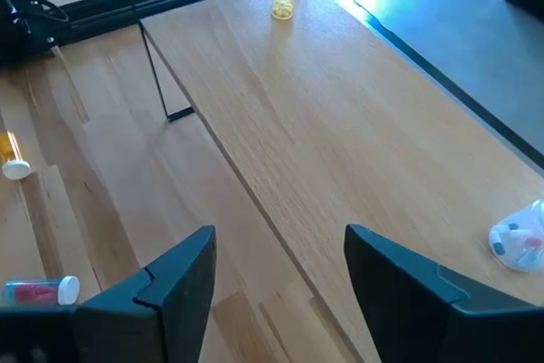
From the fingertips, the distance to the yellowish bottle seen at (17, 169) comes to 39.8 cm.
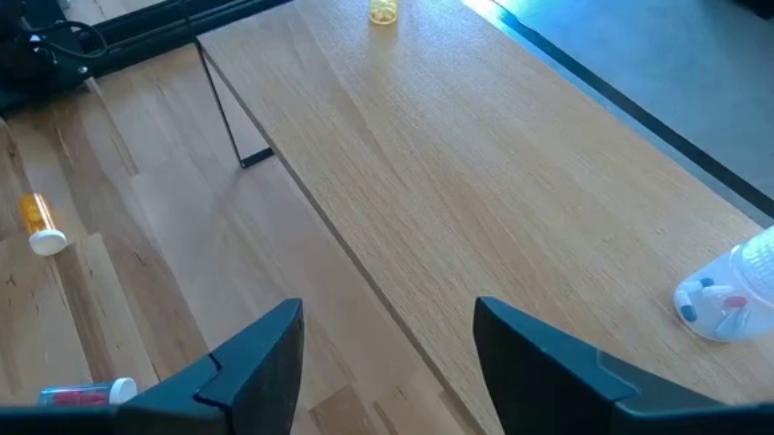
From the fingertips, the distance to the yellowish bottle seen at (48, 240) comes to 39.6 cm.
